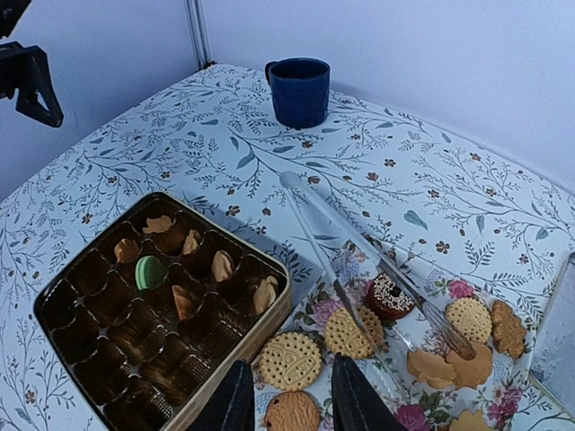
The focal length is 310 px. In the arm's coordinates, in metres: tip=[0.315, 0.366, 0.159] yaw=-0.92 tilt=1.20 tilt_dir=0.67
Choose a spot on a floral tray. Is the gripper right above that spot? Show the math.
Floral tray: pixel (432, 408)
Going straight down, the gripper lands at: (301, 413)
Gap right in the image ≈ 0.103 m
Gap up in the image ≈ -0.008 m
Image right, in the arm's axes = (cos(yaw), sin(yaw)) = (cos(-0.92), sin(-0.92)) = (0.606, -0.796)
Image up, in the arm's axes = (-sin(yaw), cos(yaw)) = (0.796, 0.606)
Move = gap right × image right + gap up × image up = 0.103 × (0.606, -0.796) + (-0.008) × (0.796, 0.606) = (0.056, -0.087) m
Target = tip + move = (0.315, 0.366) + (0.056, -0.087) = (0.371, 0.279) m
Distance to move = √(0.056² + (-0.087)²) = 0.103 m
Lined up (within 0.02 m)? 0.103 ≥ 0.02, so no
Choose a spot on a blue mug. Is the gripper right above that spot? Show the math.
Blue mug: pixel (298, 81)
Going straight down, the gripper lands at: (301, 413)
Gap right in the image ≈ 0.012 m
Gap up in the image ≈ 0.366 m
Image right, in the arm's axes = (cos(yaw), sin(yaw)) = (cos(-0.92), sin(-0.92)) = (0.606, -0.796)
Image up, in the arm's axes = (-sin(yaw), cos(yaw)) = (0.796, 0.606)
Move = gap right × image right + gap up × image up = 0.012 × (0.606, -0.796) + 0.366 × (0.796, 0.606) = (0.299, 0.212) m
Target = tip + move = (0.315, 0.366) + (0.299, 0.212) = (0.614, 0.578) m
Distance to move = √(0.299² + 0.212²) = 0.367 m
Lined up (within 0.02 m)? 0.367 ≥ 0.02, so no
